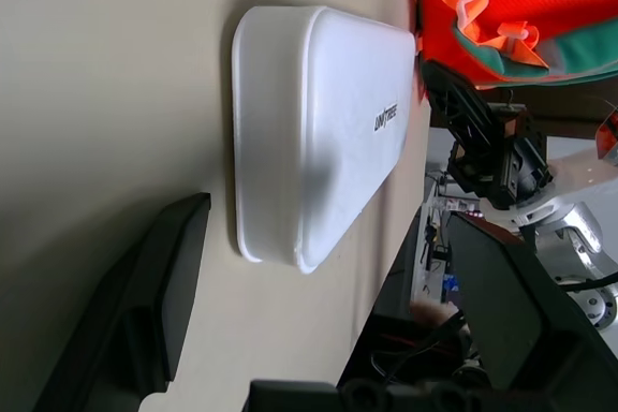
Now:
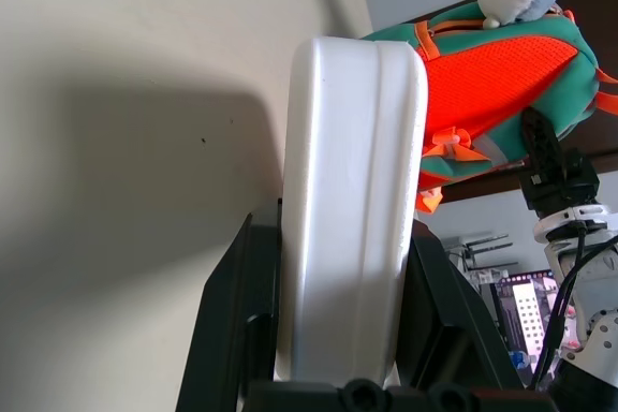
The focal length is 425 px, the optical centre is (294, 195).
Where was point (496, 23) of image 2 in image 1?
out of view
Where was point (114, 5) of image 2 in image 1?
out of view
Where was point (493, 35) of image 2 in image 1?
out of view
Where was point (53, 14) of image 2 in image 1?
out of view
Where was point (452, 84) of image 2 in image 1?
out of view
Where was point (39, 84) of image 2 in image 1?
out of view
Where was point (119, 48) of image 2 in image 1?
out of view
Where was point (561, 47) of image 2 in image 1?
out of view
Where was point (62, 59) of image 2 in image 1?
out of view
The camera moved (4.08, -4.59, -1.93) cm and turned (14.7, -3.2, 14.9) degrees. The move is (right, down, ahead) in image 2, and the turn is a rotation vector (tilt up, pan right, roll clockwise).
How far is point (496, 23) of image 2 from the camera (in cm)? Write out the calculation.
Same point in image 1: out of view, so can't triangulate
Estimated depth ≈ 42.7 cm
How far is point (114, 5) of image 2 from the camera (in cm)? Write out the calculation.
Same point in image 1: out of view, so can't triangulate
Estimated depth ≈ 18.0 cm
